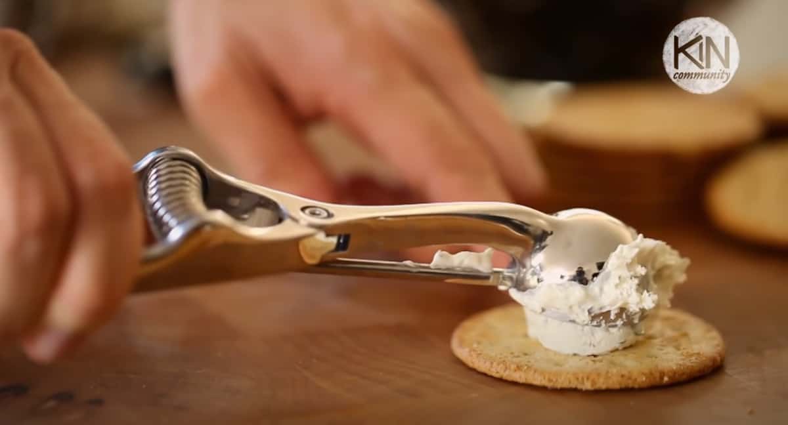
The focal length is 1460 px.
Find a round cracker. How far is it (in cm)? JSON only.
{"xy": [612, 370], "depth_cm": 35.8}
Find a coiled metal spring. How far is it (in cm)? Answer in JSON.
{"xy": [173, 194], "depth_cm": 32.5}
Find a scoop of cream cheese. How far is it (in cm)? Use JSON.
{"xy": [600, 292], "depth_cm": 36.0}
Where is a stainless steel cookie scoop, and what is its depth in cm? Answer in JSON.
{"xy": [339, 233], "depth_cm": 33.8}
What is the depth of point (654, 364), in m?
0.36
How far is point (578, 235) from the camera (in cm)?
36.4
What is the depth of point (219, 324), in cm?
41.5
